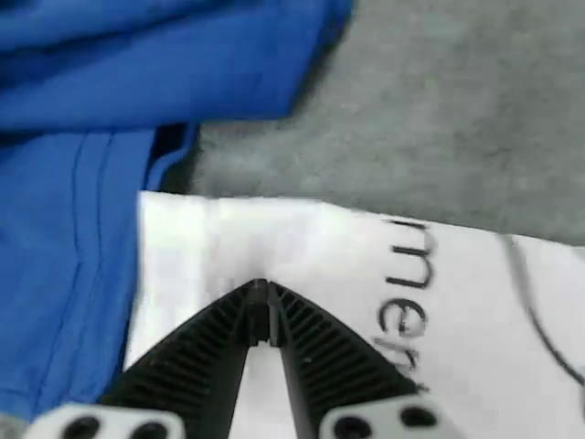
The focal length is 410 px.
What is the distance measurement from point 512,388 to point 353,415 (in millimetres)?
83

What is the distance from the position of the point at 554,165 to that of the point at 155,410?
0.129 metres

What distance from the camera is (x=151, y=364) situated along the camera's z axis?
0.294ft

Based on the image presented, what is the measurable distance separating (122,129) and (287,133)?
1.77 inches

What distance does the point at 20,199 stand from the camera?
0.361ft

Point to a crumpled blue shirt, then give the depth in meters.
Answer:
[137,91], 0.103 meters

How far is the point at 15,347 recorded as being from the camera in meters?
0.114

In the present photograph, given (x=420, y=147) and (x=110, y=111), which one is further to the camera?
(x=420, y=147)

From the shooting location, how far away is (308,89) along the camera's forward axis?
4.81 inches

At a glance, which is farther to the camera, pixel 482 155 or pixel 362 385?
pixel 482 155

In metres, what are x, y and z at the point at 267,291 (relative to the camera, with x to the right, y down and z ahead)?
(-0.004, 0.021, 0.116)

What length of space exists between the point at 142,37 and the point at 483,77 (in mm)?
97

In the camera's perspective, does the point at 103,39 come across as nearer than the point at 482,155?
Yes

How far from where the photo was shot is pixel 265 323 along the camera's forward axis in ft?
0.371

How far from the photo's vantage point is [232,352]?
99 mm

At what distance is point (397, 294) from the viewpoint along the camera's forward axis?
0.410 feet

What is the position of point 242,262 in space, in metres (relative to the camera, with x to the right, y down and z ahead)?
(-0.012, 0.013, 0.122)

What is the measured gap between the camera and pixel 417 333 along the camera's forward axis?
12.6 cm
